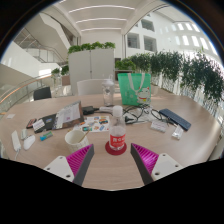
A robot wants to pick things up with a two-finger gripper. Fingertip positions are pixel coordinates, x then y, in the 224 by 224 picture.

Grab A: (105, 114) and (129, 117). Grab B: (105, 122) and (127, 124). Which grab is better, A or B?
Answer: A

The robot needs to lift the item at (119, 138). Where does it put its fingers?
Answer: [[106, 115], [129, 117]]

